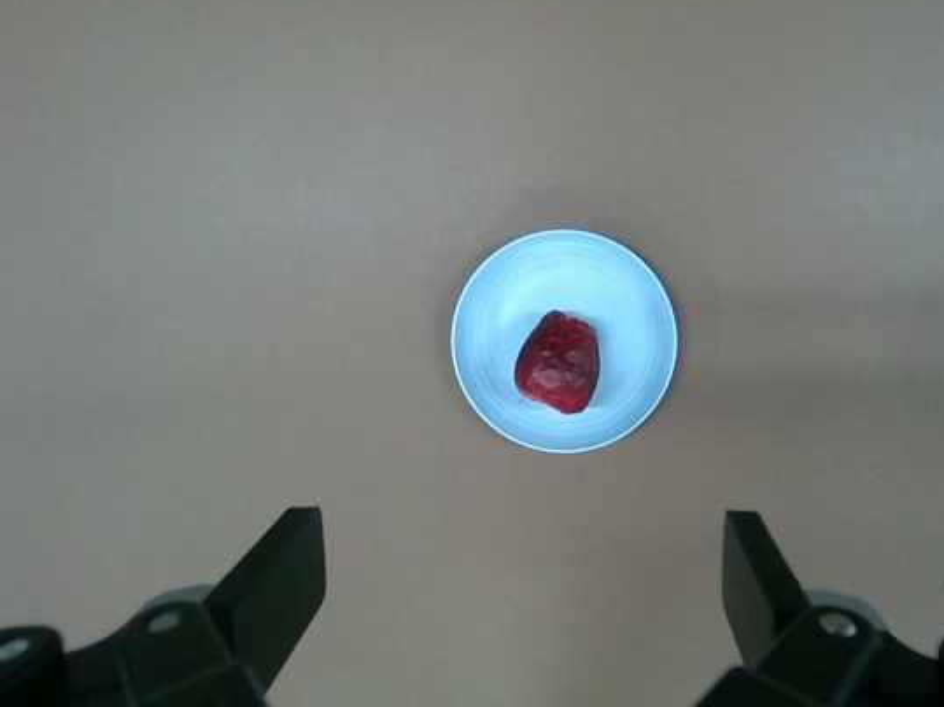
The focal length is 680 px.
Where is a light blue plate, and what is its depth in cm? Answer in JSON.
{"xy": [582, 273], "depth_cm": 60.9}
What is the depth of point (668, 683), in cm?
65.3
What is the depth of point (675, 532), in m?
0.639
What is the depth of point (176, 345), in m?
0.629
